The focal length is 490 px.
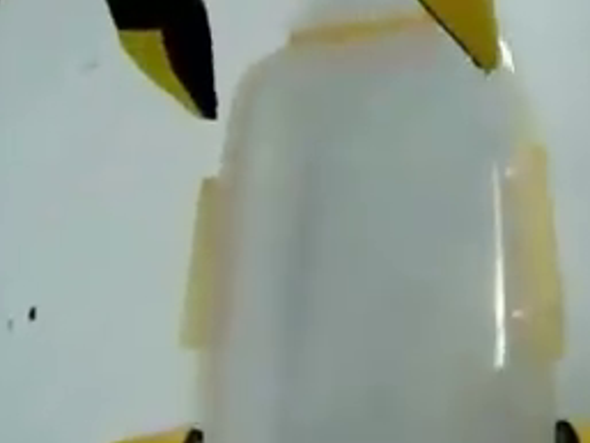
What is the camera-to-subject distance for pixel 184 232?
26.9 cm

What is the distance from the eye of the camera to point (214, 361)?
0.766 ft

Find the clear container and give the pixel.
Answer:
[368,308]

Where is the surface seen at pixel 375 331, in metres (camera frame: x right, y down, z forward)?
(0.033, 0.047, 0.203)

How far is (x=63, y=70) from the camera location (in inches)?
16.27

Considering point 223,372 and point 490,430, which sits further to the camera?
point 223,372

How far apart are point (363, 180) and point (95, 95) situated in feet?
0.832

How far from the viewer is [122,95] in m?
0.345

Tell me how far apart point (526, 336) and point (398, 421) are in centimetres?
6.3

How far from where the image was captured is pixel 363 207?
0.224 metres

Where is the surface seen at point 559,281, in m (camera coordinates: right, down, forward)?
(0.104, 0.025, 0.174)

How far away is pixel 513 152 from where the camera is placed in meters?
0.200

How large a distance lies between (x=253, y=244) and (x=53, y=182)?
8.11 inches

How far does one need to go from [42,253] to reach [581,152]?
35.0 centimetres

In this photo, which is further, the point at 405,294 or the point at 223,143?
the point at 223,143

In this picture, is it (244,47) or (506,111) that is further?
(244,47)

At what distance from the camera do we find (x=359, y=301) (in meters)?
0.210

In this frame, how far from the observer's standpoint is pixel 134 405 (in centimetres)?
24.8
